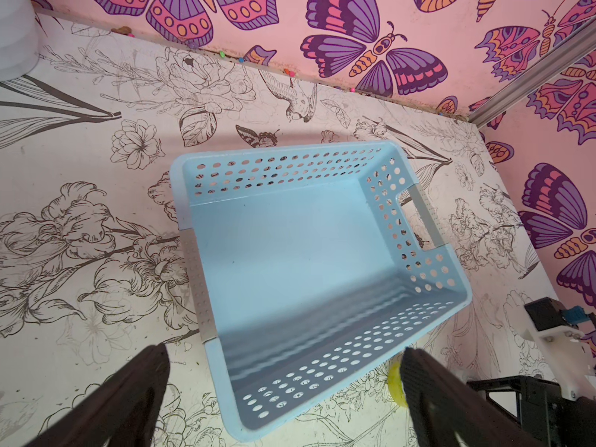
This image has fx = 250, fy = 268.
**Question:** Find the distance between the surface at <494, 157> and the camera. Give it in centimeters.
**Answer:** 65.3 centimeters

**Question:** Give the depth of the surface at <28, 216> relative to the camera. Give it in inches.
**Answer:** 8.6 inches

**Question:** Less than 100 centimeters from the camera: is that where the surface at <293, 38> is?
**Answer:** yes

